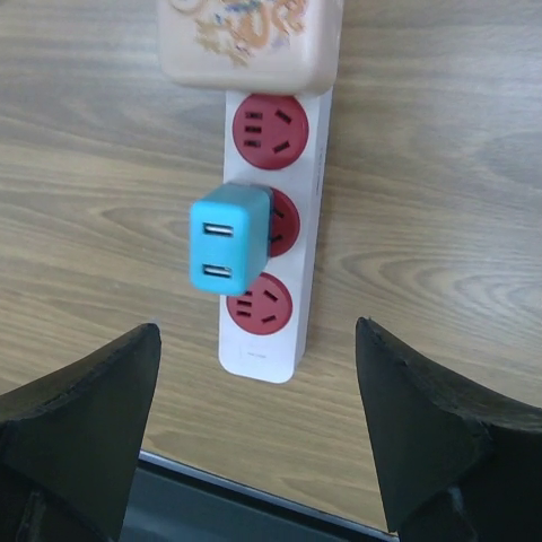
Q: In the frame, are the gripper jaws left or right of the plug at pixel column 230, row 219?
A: right
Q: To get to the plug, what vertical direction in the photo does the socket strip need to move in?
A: up
